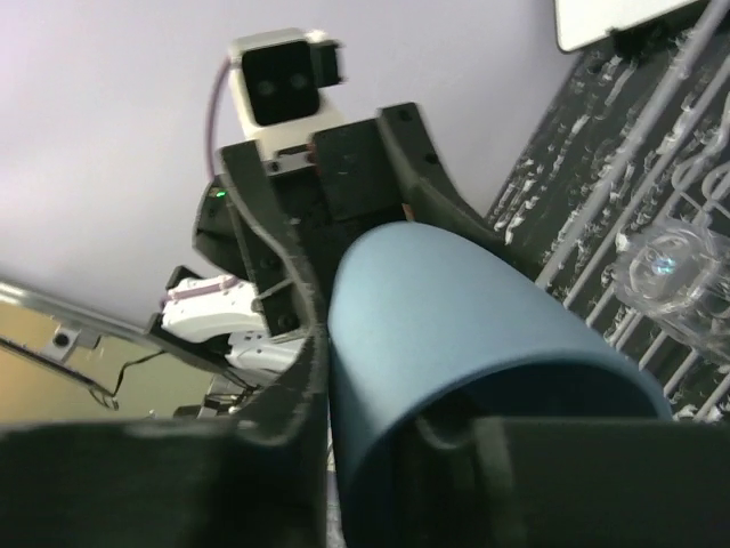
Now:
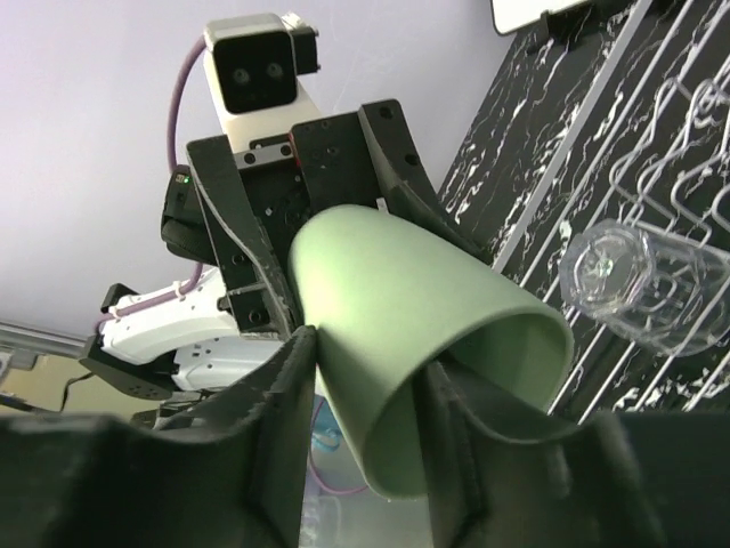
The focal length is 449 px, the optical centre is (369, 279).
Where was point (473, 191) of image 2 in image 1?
[527, 205]
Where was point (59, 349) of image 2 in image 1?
[120, 332]
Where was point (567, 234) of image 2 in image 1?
[624, 248]
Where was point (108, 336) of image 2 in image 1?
[167, 316]
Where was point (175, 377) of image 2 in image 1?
[227, 356]
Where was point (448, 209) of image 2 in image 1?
[500, 223]
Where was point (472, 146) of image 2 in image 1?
[528, 161]
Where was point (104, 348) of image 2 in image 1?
[163, 326]
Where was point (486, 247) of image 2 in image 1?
[537, 260]
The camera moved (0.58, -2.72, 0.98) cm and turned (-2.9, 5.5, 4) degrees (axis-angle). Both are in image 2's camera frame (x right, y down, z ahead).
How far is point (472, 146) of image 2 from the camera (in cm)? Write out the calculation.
Same point in image 1: (528, 161)
Lens distortion: small
Corrected for the turn = (528, 161) rotated by (2.9, -5.5, -4) degrees = (474, 131)
Parallax in y = 131 − 146 = -15 px
Pixels from centre = 131 − 279 = -148 px
Depth = (focal length × move down − pixels from centre × move ahead) ÷ parallax = (449 × (-2.72) − (-148) × 0.98) ÷ (-15) = (-1221.28 − (-145.04)) ÷ (-15) = -1076.24 ÷ (-15) = 71.7 cm
